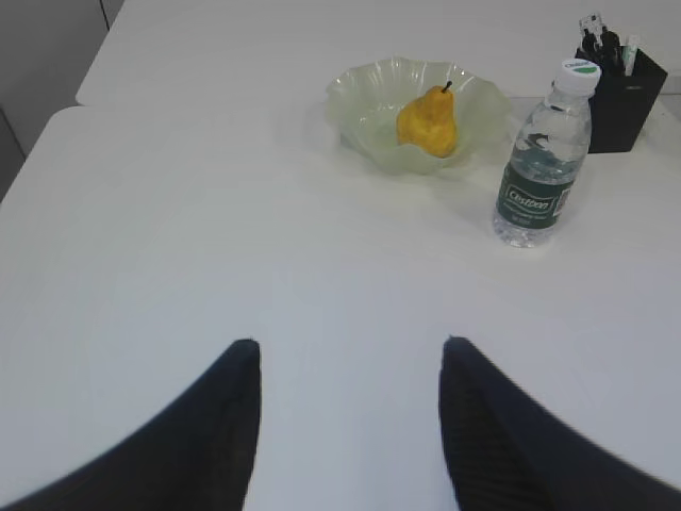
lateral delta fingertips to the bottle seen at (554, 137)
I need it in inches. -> 6.8 in right
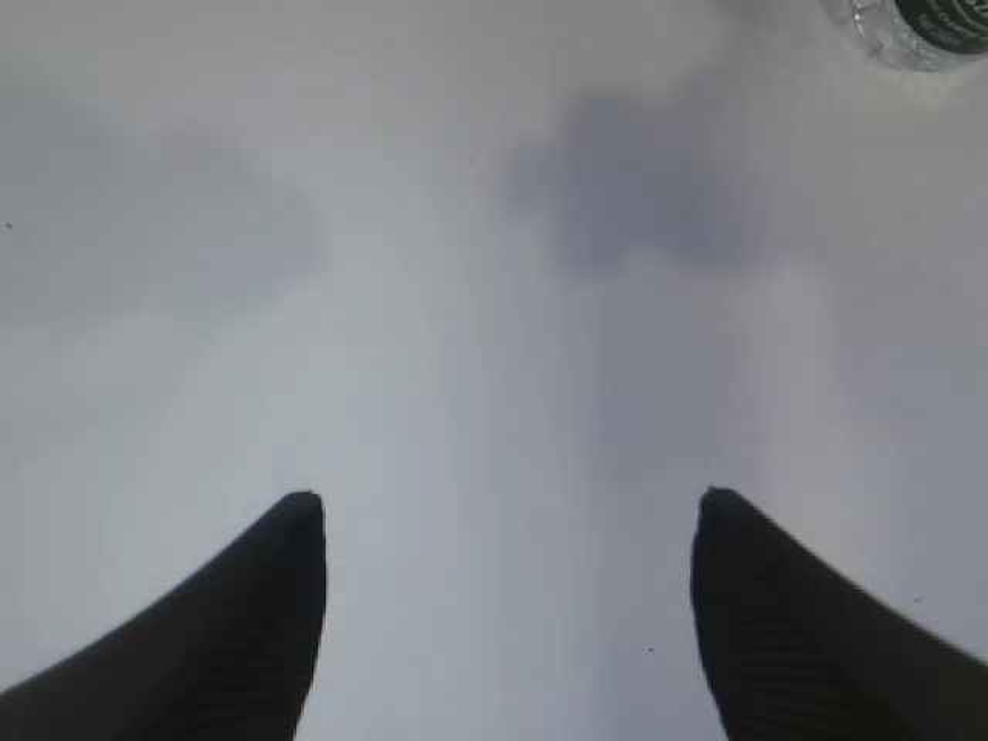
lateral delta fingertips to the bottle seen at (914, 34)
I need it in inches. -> 5.5 in right
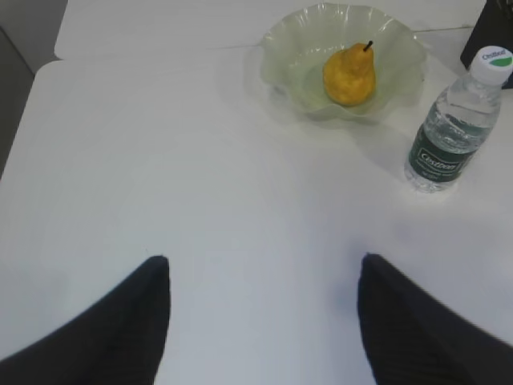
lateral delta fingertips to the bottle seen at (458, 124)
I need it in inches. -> 7.3 in right
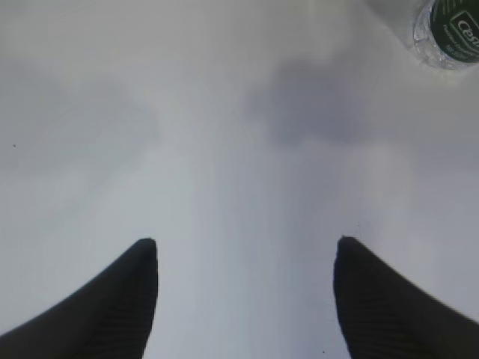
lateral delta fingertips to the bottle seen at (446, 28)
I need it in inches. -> 5.4 in right
